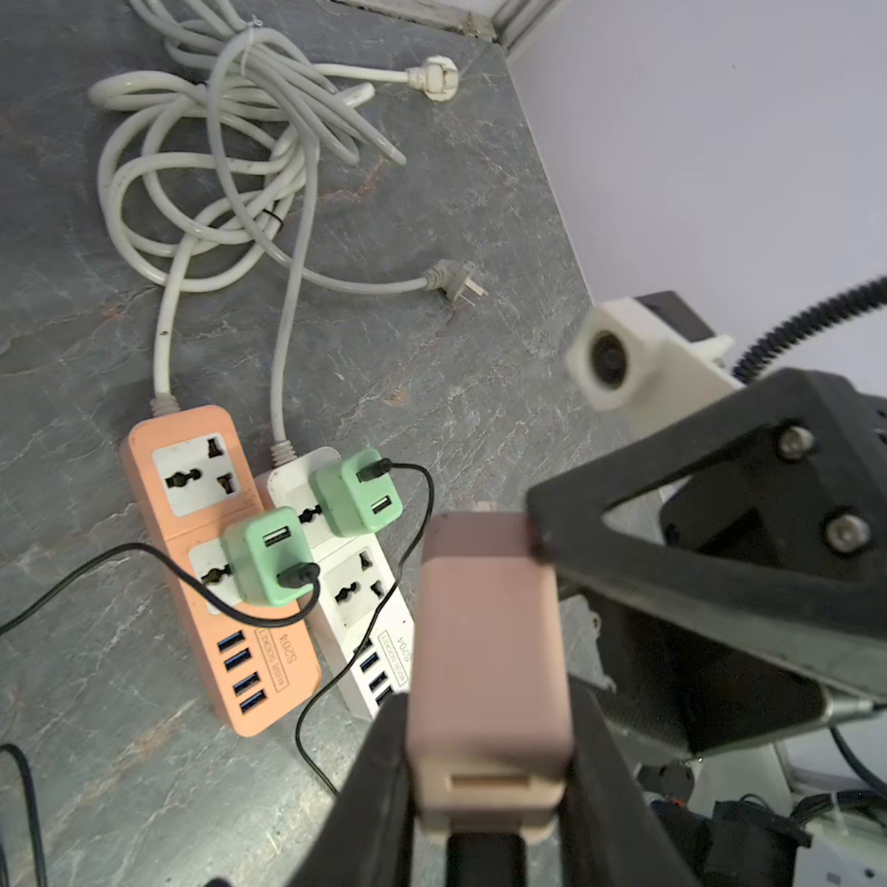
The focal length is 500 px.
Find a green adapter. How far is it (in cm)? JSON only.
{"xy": [361, 503], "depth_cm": 26.6}
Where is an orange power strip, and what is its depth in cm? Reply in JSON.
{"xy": [183, 457], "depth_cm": 25.6}
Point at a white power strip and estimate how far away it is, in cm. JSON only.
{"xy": [356, 574], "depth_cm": 30.7}
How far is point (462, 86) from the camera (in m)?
0.51
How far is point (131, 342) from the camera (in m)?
0.28
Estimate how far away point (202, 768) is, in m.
0.26
